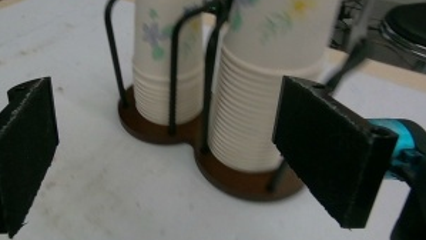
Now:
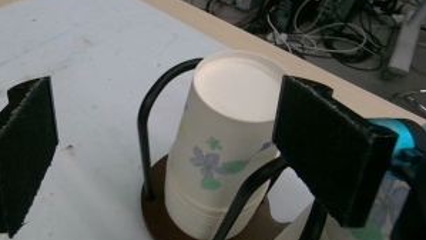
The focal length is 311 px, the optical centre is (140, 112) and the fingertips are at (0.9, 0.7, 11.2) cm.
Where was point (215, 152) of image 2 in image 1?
[155, 21]
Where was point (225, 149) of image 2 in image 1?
[162, 15]
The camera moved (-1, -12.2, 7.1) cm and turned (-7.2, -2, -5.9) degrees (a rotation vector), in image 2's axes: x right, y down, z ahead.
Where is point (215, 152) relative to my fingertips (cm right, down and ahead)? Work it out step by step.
In image 1: (155, 21)
Lens distortion: small
With the camera's turn undone = (155, 21) rotated by (7.2, 2, 5.9) degrees = (179, -21)
Parallax in y = -21 - 152 = -173 px
Pixels from centre = -21 - 112 = -133 px
Depth = (focal length × move down - pixels from centre × move ahead) / parallax = (311 × (-12.2) - (-133) × 7.1) / (-173) = (-3794.2 - (-944.3)) / (-173) = -2849.9 / (-173) = 16.5 cm
Right of the camera = (x - centre x) × depth / focal length = (215 - 140) × 16.5 / 311 = 4.0 cm
Down from the camera = (y - centre y) × depth / focal length = (152 - 112) × 16.5 / 311 = 2.1 cm
Offset = (right, down, depth) - fingertips = (4.0, 2.1, 16.5) - (0.9, 0.7, 11.2) = (3.1, 1.4, 5.3) cm
Between the fingers? no
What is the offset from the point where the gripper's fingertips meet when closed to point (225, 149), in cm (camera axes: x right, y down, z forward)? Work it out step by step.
In image 1: (162, 15)
Lens distortion: small
With the camera's turn undone = (162, 15) rotated by (7.2, 2, 5.9) degrees = (187, -27)
Parallax in y = -27 - 149 = -176 px
Pixels from centre = -27 - 112 = -139 px
Depth = (focal length × move down - pixels from centre × move ahead) / parallax = (311 × (-12.2) - (-139) × 7.1) / (-176) = (-3794.2 - (-986.9)) / (-176) = -2807.3 / (-176) = 16.0 cm
Right of the camera = (x - centre x) × depth / focal length = (225 - 140) × 16.0 / 311 = 4.4 cm
Down from the camera = (y - centre y) × depth / focal length = (149 - 112) × 16.0 / 311 = 1.9 cm
Offset = (right, down, depth) - fingertips = (4.4, 1.9, 16.0) - (0.9, 0.7, 11.2) = (3.5, 1.2, 4.8) cm
Between the fingers? no
